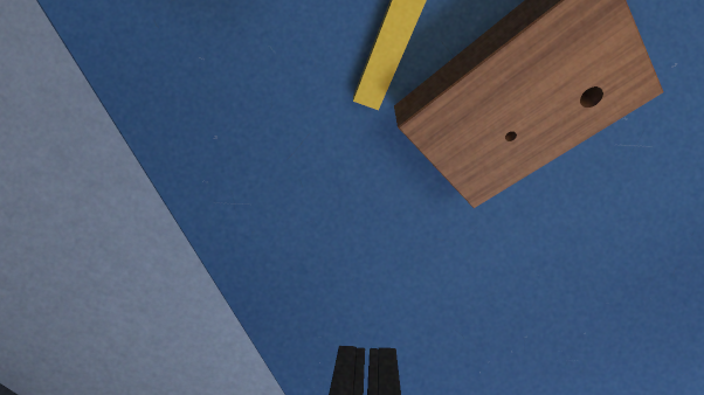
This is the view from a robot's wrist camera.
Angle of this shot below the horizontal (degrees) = 52
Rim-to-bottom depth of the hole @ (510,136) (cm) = 0.4
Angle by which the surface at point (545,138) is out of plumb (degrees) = 90
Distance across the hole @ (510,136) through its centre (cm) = 0.4
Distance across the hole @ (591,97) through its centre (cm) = 0.7
